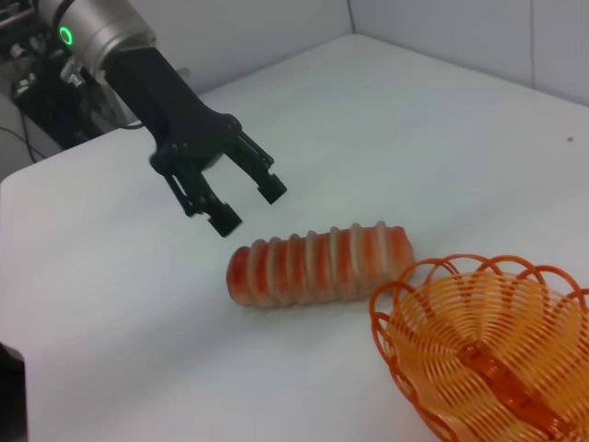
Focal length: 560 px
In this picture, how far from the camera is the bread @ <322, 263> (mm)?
452 mm

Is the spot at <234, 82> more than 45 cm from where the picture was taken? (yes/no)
yes

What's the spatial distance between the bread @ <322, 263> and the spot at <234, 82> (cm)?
59.4 cm

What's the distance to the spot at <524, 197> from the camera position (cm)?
50.5 cm

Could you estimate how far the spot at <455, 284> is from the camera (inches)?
16.1 in

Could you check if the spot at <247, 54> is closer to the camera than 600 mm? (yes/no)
no

